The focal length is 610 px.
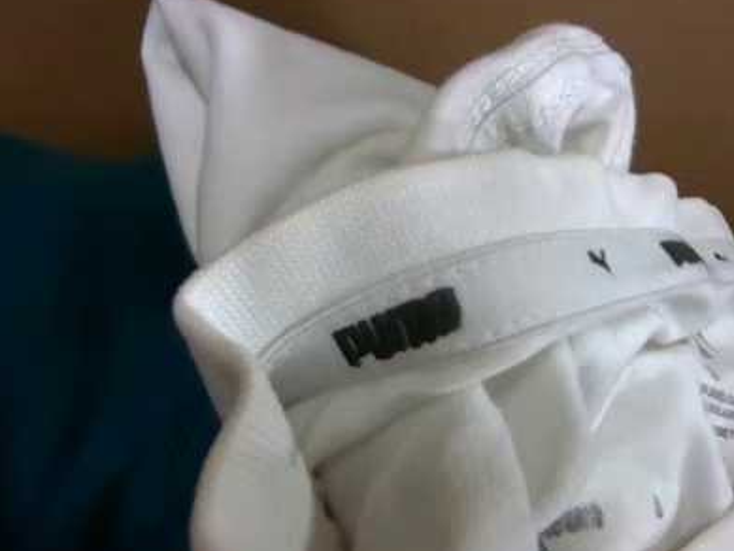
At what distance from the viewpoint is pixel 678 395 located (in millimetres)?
117

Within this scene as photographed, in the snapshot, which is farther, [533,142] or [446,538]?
[533,142]

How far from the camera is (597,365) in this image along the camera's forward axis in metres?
0.109

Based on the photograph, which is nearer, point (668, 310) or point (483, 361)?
point (483, 361)

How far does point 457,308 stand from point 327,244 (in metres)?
0.023

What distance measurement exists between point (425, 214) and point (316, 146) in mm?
26

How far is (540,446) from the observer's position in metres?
0.098

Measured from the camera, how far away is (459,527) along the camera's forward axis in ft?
0.238

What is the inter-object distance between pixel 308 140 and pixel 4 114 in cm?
13.1

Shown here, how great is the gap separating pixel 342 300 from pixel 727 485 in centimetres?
9.0

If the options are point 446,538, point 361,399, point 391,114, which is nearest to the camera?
point 446,538

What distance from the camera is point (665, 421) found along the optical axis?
0.375 feet

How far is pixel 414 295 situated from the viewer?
0.314ft

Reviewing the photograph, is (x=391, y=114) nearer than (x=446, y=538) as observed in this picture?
No

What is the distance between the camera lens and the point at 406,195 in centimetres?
9.7

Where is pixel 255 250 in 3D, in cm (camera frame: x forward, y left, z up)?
(9.1, 1.6, 0.4)

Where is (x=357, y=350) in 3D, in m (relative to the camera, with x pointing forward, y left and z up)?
(0.094, 0.001, -0.011)

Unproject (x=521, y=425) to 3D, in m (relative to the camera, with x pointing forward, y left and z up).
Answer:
(0.098, -0.026, -0.025)

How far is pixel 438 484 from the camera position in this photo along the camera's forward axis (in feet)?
0.262

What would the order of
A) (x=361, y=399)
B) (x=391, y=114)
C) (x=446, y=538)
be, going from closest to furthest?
(x=446, y=538), (x=361, y=399), (x=391, y=114)

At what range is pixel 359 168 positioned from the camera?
108 millimetres

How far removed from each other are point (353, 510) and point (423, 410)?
0.017 m
